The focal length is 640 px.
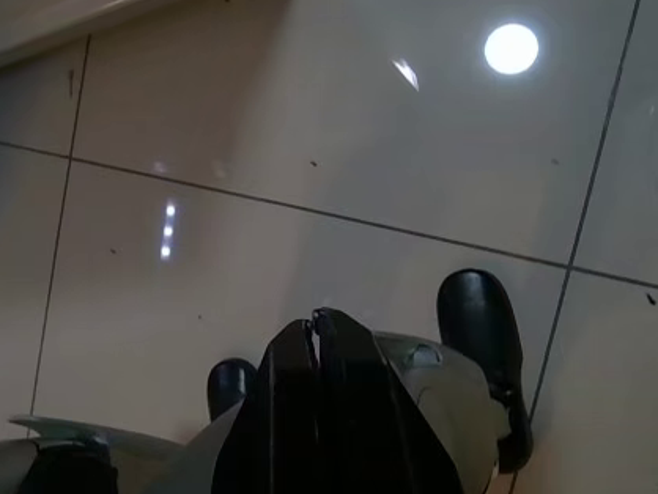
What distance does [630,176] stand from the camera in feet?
2.027

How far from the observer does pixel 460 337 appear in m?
0.640

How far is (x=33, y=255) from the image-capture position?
0.812m

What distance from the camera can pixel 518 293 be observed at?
0.653 metres

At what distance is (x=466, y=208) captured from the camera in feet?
2.149

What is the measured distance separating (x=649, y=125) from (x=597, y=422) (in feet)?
0.931

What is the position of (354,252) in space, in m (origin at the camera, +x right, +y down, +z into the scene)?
(0.026, 0.005, 0.685)

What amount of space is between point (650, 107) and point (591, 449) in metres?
0.326

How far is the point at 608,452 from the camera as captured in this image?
63.6cm

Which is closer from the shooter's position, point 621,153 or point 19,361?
point 621,153

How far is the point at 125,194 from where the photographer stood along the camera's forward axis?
76.6cm

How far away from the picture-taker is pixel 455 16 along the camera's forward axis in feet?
2.104

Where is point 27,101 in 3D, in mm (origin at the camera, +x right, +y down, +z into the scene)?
(-404, -195, 802)

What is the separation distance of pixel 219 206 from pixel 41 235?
0.270 metres

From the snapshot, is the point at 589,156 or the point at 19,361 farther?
the point at 19,361

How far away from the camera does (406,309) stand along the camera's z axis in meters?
0.675

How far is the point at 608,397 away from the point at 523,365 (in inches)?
3.10

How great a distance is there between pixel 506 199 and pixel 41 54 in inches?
23.92

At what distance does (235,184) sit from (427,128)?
0.222 meters

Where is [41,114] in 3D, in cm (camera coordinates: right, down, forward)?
(-38.2, -17.7, 79.7)
